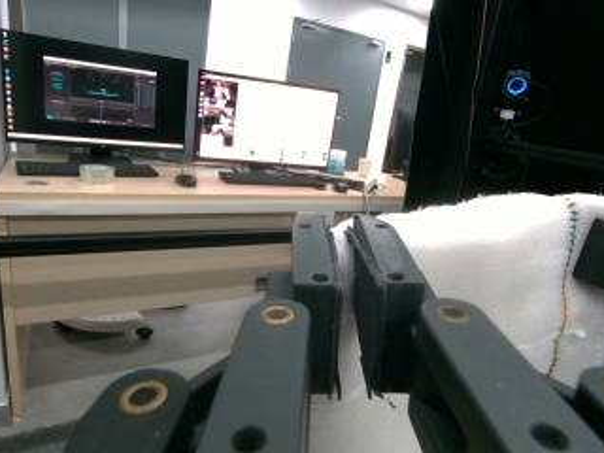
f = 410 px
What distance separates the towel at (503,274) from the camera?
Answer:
0.14 meters
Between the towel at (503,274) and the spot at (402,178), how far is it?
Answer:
2.23 meters
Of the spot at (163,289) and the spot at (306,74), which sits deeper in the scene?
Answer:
the spot at (306,74)
